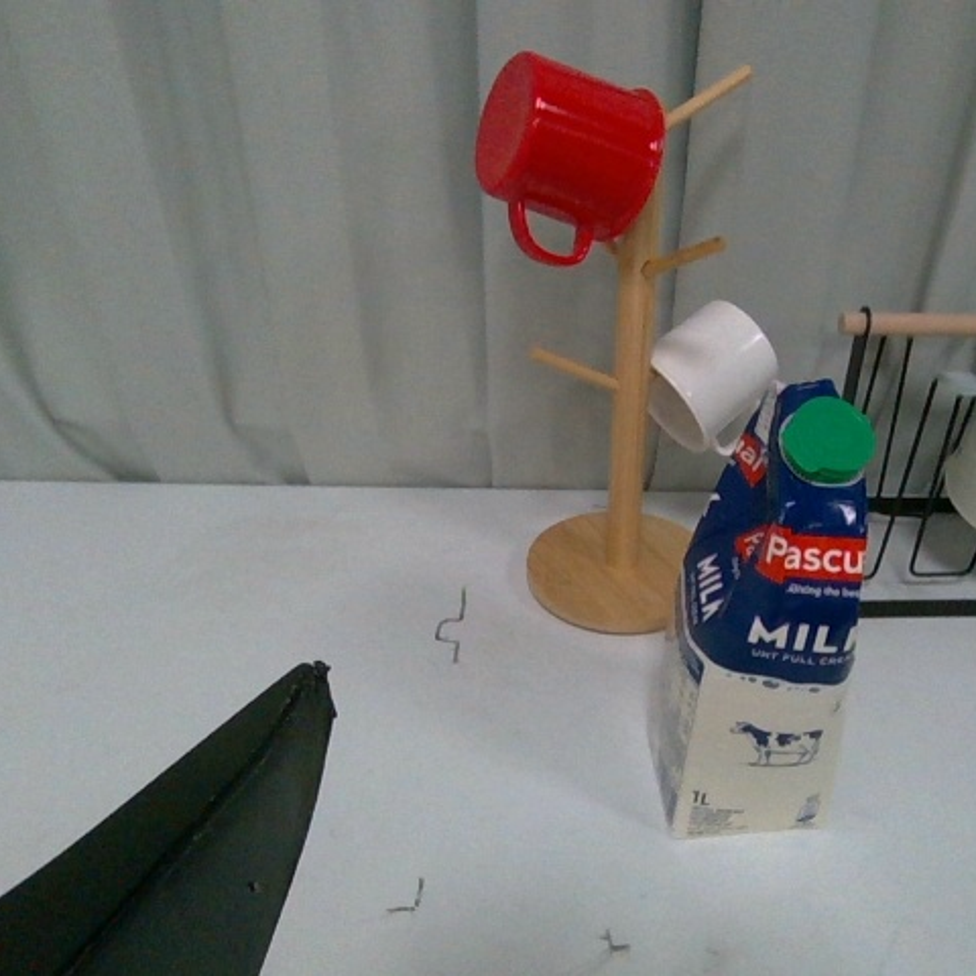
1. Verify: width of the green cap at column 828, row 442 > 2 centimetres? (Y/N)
Y
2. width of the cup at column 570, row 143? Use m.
0.092
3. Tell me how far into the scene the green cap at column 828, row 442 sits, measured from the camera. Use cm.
27.9
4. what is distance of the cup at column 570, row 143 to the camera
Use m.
0.359
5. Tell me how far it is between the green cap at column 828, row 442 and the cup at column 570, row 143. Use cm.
18.3
